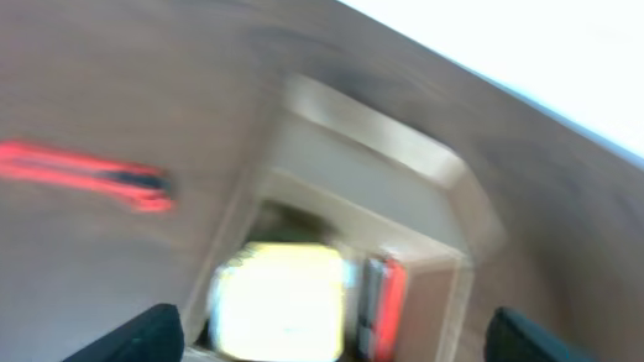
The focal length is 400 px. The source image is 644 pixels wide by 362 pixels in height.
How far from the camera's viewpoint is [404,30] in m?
0.51

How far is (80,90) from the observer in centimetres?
37.8

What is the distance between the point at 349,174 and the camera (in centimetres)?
35.6

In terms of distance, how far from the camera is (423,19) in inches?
19.17

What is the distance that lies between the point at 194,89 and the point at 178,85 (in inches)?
0.62

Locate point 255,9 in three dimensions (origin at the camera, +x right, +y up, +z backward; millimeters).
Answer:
(-75, 195, -458)

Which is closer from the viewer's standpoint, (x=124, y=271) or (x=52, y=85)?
(x=124, y=271)

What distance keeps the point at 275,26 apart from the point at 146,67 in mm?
147

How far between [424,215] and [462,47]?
26.2 cm

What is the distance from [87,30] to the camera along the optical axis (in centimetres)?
39.6

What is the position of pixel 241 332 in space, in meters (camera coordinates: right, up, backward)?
(-0.052, -0.098, -0.259)

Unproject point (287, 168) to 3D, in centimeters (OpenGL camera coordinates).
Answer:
(-2.8, 1.0, -32.5)

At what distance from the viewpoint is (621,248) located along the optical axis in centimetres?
51.5

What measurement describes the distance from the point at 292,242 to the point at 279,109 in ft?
0.47

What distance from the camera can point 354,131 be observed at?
0.45m

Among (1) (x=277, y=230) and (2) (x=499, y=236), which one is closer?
(1) (x=277, y=230)

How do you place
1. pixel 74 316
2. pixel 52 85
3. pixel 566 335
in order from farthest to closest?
pixel 566 335 → pixel 52 85 → pixel 74 316

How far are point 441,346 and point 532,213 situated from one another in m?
0.27

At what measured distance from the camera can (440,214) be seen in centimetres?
37.7

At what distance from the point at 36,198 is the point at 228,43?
0.769ft

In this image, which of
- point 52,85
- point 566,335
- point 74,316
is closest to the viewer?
point 74,316

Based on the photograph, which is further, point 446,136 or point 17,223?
point 446,136

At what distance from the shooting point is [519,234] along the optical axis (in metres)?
0.48
